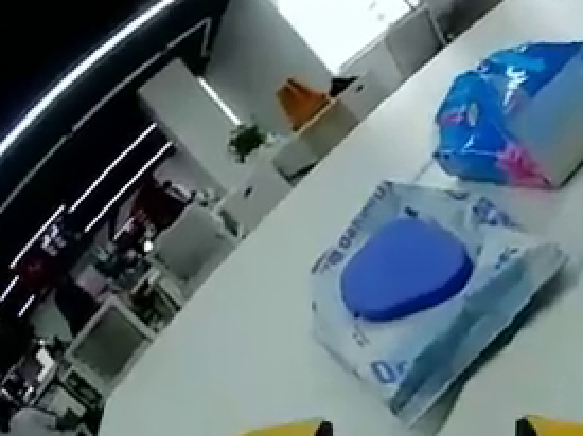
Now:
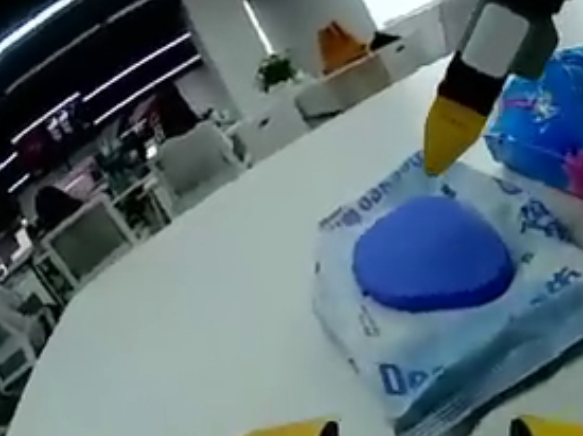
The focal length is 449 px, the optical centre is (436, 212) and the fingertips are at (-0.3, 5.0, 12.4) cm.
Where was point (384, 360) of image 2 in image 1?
[374, 359]
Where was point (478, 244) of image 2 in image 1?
[440, 249]
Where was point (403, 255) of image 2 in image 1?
[382, 274]
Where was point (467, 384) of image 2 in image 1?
[443, 360]
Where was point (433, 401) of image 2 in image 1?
[418, 379]
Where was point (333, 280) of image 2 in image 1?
[329, 312]
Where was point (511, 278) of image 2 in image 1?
[471, 269]
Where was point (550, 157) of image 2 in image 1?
[486, 158]
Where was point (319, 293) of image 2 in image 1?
[318, 326]
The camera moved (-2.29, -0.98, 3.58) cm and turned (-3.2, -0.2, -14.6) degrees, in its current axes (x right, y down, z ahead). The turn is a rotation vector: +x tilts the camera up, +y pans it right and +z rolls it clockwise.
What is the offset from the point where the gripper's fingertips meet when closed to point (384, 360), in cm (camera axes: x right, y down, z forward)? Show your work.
In image 1: (374, 359)
Lens distortion: small
With the camera's turn undone = (374, 359) rotated by (3.2, 0.2, 14.6) degrees = (345, 312)
Disparity in y = 312 - 360 = -48 px
Pixels from centre = 312 - 212 = 100 px
Depth = (focal length * move down - pixels from centre * move ahead) / disparity = (449 * (-0.98) - 100 * 3.58) / (-48) = (-440.02 - 358) / (-48) = -798.02 / (-48) = 16.6 cm
Right of the camera: about -2.0 cm
Down from the camera: about 5.7 cm
From the fingertips = (right, down, depth) - fingertips = (-2.0, 5.7, 16.6) - (-0.3, 5.0, 12.4) = (-1.7, 0.7, 4.2) cm
Is that point where the fingertips would close? no
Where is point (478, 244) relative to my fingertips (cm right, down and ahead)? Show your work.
In image 1: (440, 249)
Lens distortion: small
With the camera's turn undone = (440, 249) rotated by (3.2, 0.2, 14.6) degrees = (435, 224)
Disparity in x = 435 - 478 = -43 px
Pixels from centre = 435 - 436 = -1 px
Depth = (focal length * move right - pixels from centre * move ahead) / disparity = (449 * (-2.29) - (-1) * 3.58) / (-43) = (-1028.21 - (-3.58)) / (-43) = -1024.63 / (-43) = 23.8 cm
Right of the camera = (x - centre x) * depth / focal length = (478 - 436) * 23.8 / 449 = 2.2 cm
Down from the camera = (y - centre y) * depth / focal length = (244 - 212) * 23.8 / 449 = 1.7 cm
From the fingertips = (right, down, depth) - fingertips = (2.2, 1.7, 23.8) - (-0.3, 5.0, 12.4) = (2.5, -3.3, 11.4) cm
Is that point where the fingertips would close? no
